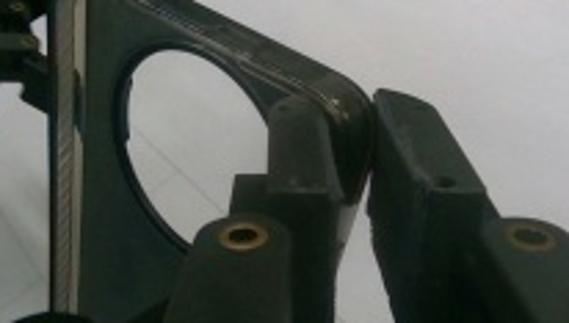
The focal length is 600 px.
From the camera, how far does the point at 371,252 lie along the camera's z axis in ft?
0.948

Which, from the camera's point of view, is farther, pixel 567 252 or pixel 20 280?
pixel 20 280

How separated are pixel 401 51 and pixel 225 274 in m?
0.331

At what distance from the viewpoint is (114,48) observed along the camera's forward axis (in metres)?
0.131

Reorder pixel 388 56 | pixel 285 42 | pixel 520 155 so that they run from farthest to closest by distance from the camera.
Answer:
pixel 285 42 > pixel 388 56 > pixel 520 155

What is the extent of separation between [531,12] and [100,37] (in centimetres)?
31.6

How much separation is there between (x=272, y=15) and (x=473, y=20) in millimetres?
142

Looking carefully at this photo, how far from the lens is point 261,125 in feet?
1.187

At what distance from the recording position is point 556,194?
0.935 feet

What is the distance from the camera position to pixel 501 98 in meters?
0.331

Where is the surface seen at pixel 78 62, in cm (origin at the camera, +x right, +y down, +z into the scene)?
(-4.8, -2.3, 13.8)

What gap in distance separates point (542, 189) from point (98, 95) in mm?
226

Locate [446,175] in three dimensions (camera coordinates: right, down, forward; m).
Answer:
(0.021, 0.002, 0.079)

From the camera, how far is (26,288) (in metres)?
0.327

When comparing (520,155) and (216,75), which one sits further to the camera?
(216,75)

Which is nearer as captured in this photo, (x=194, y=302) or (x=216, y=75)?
(x=194, y=302)

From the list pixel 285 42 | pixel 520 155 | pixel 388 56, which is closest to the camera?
pixel 520 155

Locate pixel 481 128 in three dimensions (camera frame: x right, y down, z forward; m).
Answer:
(0.106, -0.018, 0.321)

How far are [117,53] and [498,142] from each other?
23.5 cm

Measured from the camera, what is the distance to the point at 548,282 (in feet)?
0.205

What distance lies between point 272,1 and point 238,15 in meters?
0.027

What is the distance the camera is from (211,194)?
33.7cm

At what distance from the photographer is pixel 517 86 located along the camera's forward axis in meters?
0.334
